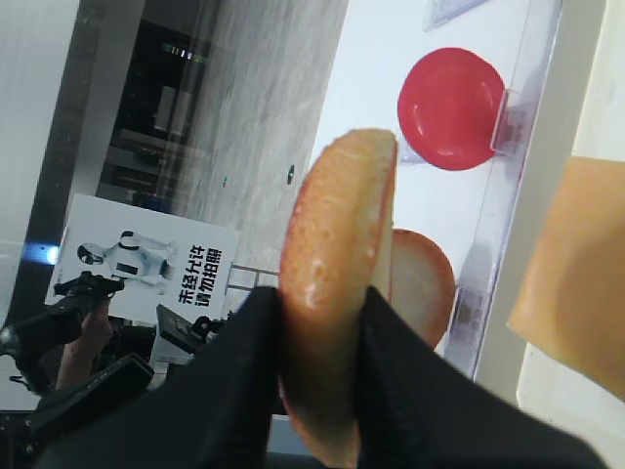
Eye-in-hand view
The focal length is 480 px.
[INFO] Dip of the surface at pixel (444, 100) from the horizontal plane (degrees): 85
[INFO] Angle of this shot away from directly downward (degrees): 71
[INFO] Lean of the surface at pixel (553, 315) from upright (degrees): 88
